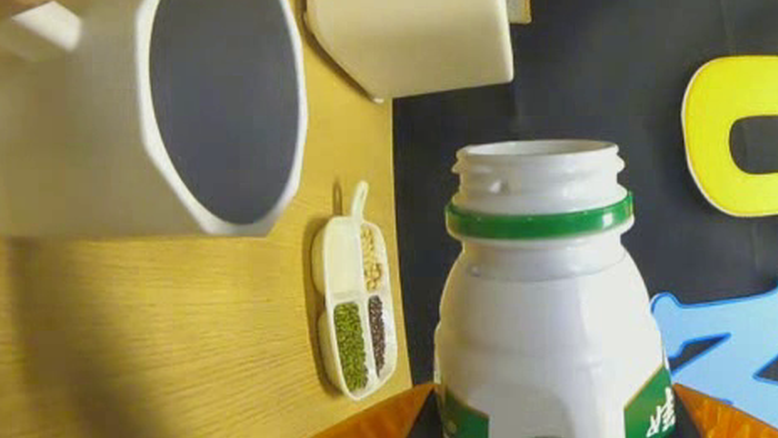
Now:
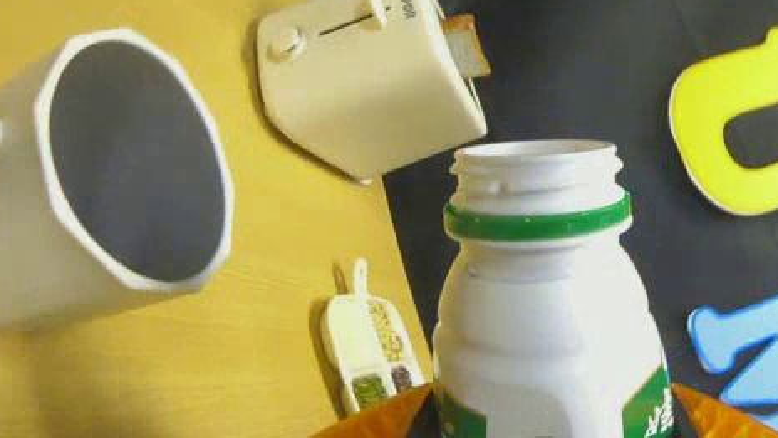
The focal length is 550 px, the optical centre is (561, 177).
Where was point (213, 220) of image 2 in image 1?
[286, 156]
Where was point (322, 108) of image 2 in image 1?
[364, 24]
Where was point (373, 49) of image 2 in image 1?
out of view
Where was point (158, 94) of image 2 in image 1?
[250, 6]
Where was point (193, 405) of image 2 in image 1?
[180, 321]
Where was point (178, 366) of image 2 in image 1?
[172, 279]
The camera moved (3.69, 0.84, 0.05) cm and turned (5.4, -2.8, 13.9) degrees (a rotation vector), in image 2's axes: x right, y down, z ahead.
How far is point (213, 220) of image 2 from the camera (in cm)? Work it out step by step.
Same point in image 1: (286, 156)
Lens distortion: too large to triangulate
Depth by eye ≈ 14.1 cm
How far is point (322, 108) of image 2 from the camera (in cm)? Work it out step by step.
Same point in image 1: (364, 24)
Lens distortion: too large to triangulate
Depth by eye ≈ 43.9 cm
